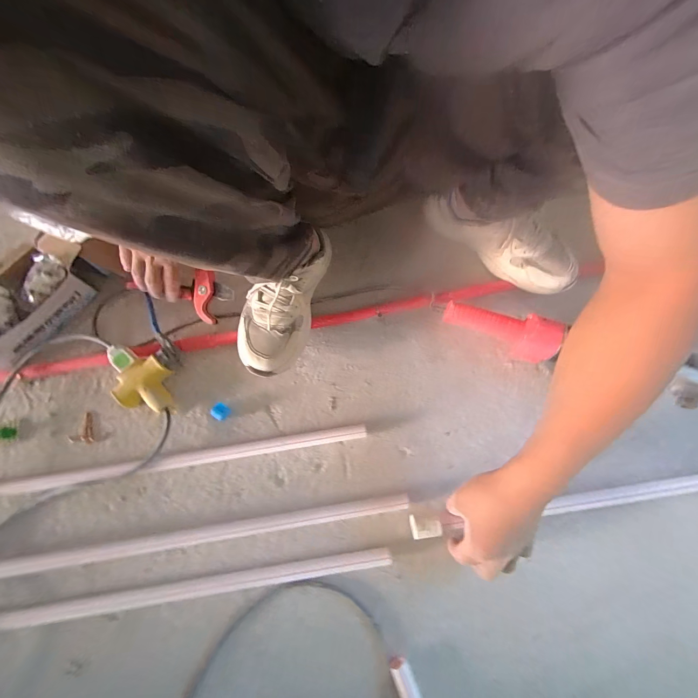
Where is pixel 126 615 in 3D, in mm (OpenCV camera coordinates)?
(-295, 353, 406)

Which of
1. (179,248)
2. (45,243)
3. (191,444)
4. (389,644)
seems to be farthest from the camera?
(45,243)

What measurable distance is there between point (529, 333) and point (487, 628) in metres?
0.390

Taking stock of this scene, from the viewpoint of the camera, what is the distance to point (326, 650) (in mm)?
399

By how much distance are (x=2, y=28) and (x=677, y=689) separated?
755 mm

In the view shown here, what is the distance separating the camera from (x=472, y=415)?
18.85 inches

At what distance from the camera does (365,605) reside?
40.6 centimetres

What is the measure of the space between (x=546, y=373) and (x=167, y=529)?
2.033 ft

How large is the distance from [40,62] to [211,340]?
1.507ft

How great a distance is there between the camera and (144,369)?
0.500 meters

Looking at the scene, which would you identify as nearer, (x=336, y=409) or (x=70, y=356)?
(x=336, y=409)

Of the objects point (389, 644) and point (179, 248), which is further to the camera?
point (389, 644)

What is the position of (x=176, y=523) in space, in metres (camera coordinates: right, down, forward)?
(-0.248, 0.251, 0.440)

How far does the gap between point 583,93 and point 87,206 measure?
27.6cm

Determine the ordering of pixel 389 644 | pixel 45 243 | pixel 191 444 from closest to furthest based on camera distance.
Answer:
pixel 389 644
pixel 191 444
pixel 45 243

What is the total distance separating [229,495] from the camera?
0.460m

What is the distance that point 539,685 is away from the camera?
363 mm

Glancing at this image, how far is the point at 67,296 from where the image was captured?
54.3 centimetres

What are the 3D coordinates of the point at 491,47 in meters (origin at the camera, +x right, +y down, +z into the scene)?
(0.072, -0.153, 0.155)

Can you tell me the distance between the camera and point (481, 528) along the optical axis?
33.5 cm

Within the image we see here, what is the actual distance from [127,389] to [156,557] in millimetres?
252

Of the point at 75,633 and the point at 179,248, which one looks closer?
the point at 179,248

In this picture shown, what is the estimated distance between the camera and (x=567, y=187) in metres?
0.338
